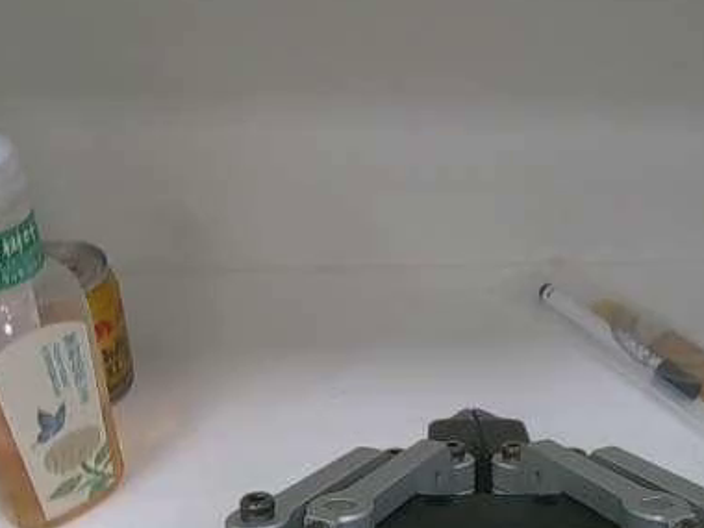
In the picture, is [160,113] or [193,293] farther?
[193,293]

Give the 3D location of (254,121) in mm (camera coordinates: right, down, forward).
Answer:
(-65, -98, 512)

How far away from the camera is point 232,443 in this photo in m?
0.44

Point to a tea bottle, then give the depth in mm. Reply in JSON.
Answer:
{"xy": [10, 364], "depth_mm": 328}

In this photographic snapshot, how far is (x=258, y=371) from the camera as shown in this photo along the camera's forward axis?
491 millimetres

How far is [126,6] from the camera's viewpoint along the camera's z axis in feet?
1.52

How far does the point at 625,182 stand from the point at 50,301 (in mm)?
426

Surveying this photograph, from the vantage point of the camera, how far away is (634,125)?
1.760ft

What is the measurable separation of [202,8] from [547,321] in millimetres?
323

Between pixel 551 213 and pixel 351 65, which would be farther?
pixel 551 213

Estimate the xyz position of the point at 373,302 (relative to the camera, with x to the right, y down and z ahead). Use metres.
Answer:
(0.017, 0.029, 0.554)

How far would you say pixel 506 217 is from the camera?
57.6cm

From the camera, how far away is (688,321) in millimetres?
545

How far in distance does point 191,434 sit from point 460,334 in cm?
19.7

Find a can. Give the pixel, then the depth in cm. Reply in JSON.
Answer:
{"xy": [115, 336], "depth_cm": 44.3}

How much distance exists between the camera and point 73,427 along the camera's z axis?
365mm

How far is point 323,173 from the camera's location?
0.54m

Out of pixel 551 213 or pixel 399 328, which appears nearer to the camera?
pixel 399 328
